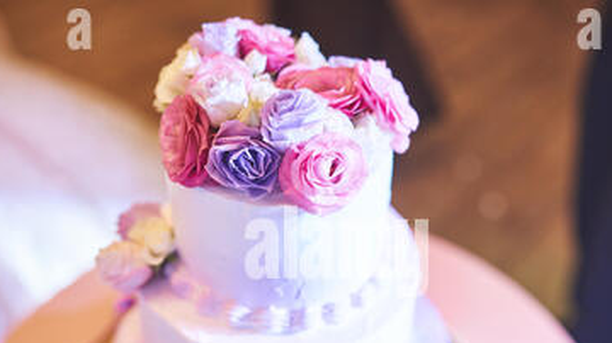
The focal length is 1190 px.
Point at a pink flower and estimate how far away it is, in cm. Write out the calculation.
Position in the image: (386, 101)
Opposite edges: (366, 61), (407, 148)
Apparent span = sqrt((407 - 366)^2 + (148 - 61)^2) = 96 px
Physical span ≈ 6.9 cm
Distance = focal length * physical span / apparent span = 1190 * 6.9 / 96 = 85.5 cm
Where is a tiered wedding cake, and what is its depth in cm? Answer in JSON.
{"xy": [277, 291], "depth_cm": 86.6}
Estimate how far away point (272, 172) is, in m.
0.815
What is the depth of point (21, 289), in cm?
135.3
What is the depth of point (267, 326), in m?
0.877
